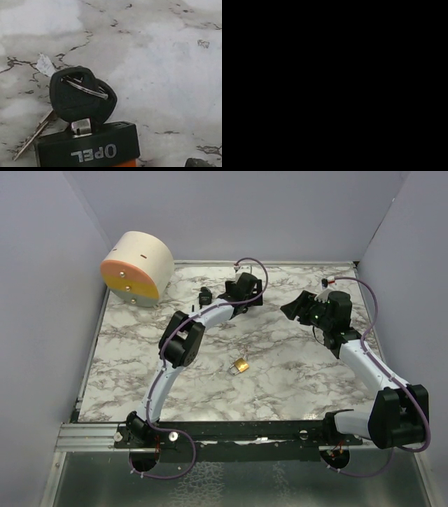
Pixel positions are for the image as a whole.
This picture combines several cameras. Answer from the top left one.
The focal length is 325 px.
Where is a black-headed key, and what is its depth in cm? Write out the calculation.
Location: (82, 96)
Edge pixels: (67, 67), (81, 118)
Apparent size = sqrt((81 - 67)**2 + (118 - 67)**2) = 53 px
True size ~ 2.3 cm
Depth = focal length * true size / apparent size = 325 * 2.3 / 53 = 14.1 cm
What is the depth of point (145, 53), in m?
0.178
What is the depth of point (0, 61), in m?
0.161
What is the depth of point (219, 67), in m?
0.187
